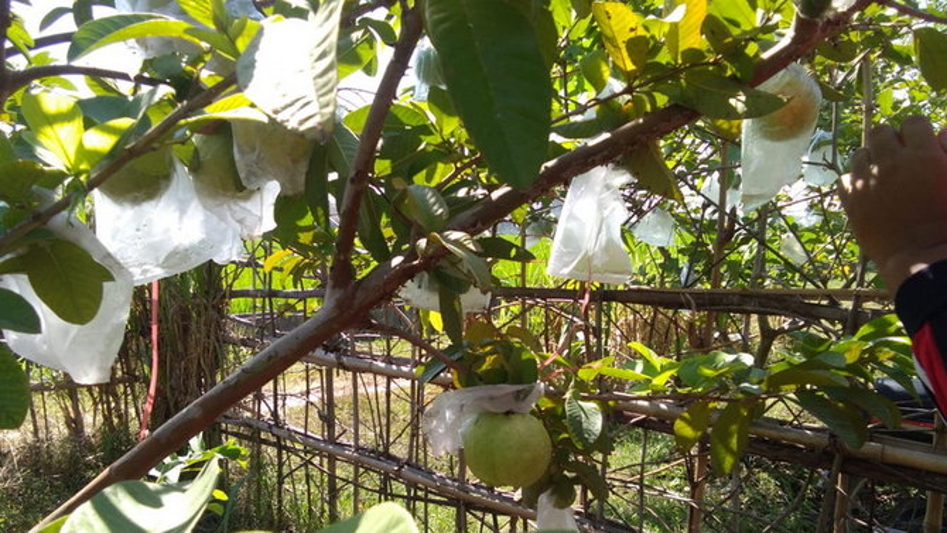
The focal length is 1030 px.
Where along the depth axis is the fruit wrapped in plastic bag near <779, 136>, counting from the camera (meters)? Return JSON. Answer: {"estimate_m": 1.146}
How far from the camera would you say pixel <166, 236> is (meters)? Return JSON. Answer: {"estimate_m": 1.047}
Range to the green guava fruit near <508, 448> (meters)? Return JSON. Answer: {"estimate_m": 1.152}
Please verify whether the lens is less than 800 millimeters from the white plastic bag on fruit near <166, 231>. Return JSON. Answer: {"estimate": false}
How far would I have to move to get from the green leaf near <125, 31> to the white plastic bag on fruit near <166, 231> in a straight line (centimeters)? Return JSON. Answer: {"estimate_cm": 30.2}
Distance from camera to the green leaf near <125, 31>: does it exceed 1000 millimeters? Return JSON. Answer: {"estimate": false}
